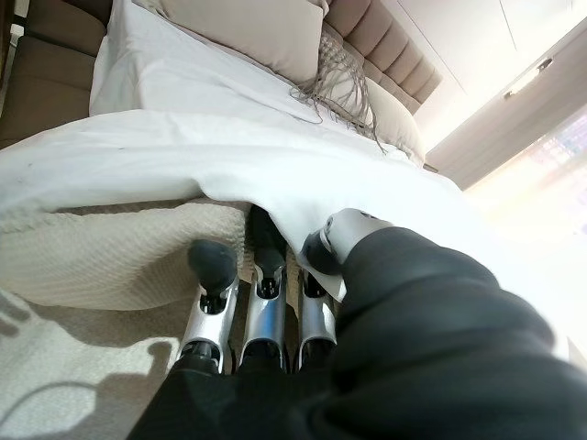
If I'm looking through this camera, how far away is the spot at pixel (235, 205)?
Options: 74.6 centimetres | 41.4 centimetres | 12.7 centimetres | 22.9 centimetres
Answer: 12.7 centimetres
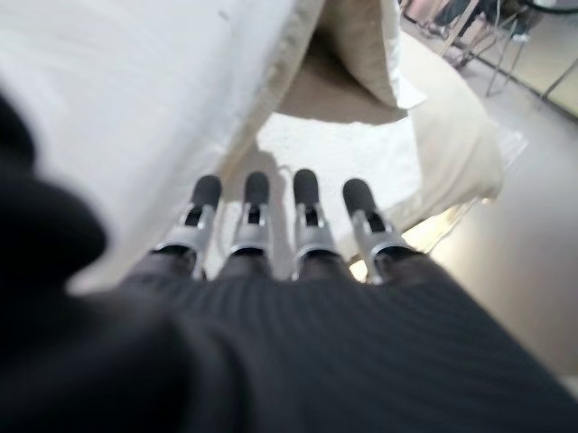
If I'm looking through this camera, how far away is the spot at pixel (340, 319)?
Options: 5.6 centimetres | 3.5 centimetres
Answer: 5.6 centimetres
